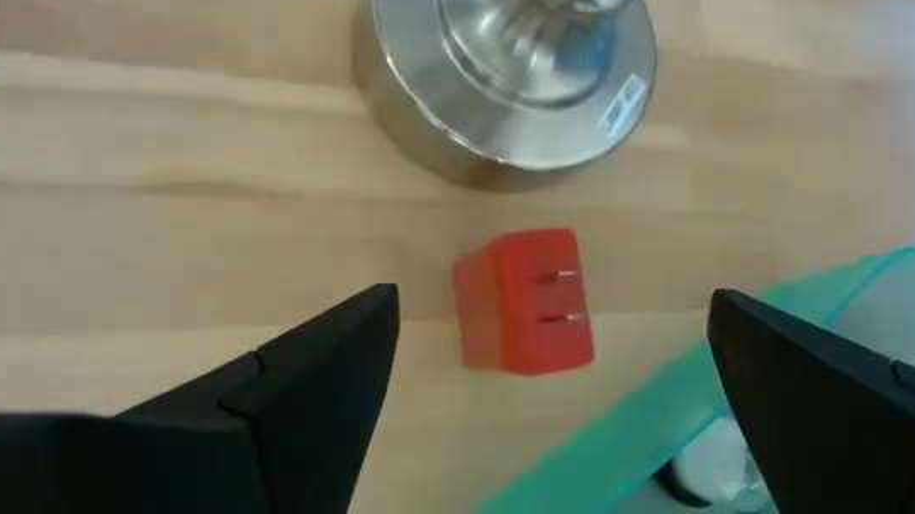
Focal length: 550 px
How far do the arm's fingertips sit from the red block at pixel <520, 292>, in m? Roughly is fine. -> 0.06 m
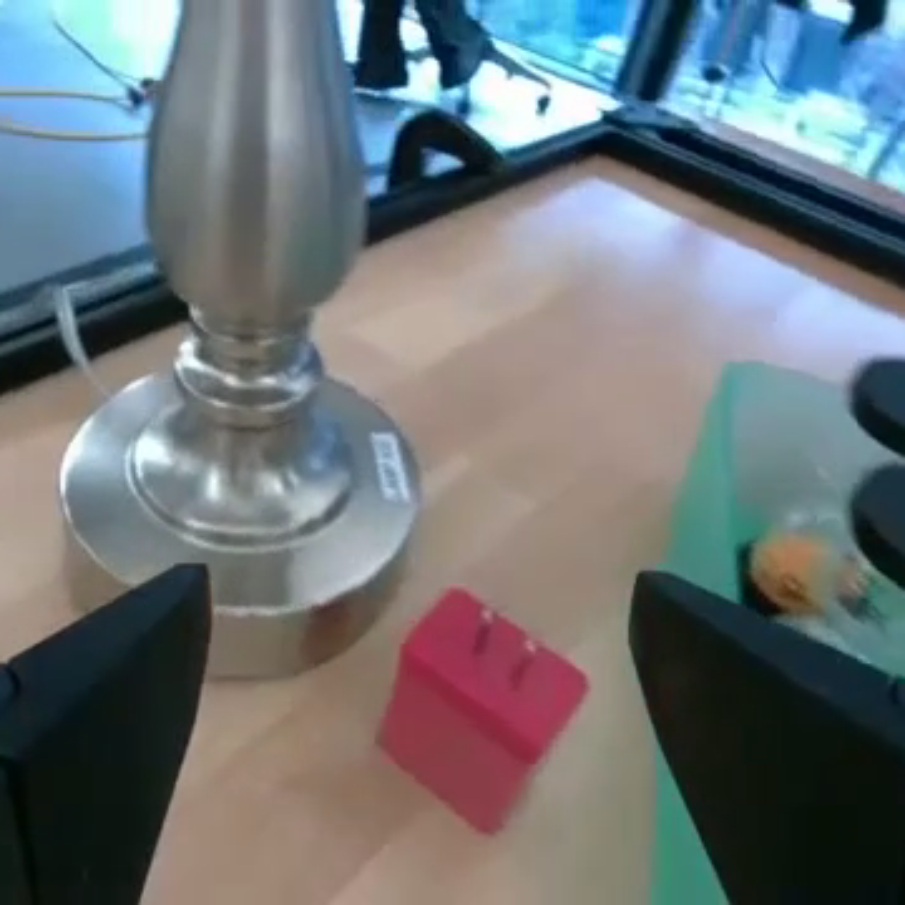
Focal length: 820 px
How far do the arm's fingertips sit from the red block at pixel <488, 692>, in m? Roughly is fine. -> 0.11 m
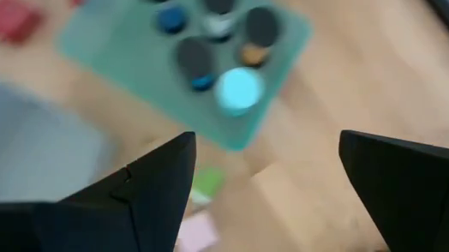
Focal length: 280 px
How far do the arm's fingertips sit from the mint tray at pixel <110, 39>, in m? Roughly is fine. -> 0.36 m
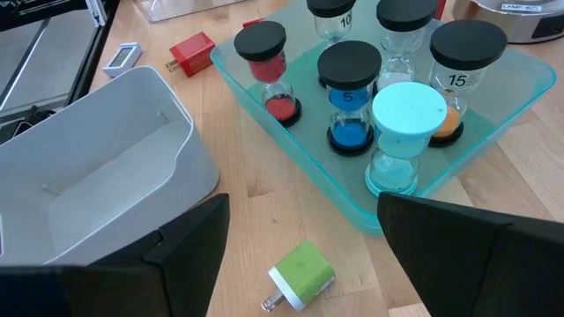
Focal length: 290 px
How far do the arm's fingertips sit from the mint tray at pixel <520, 77>, in m? Roughly is fine. -> 0.23 m
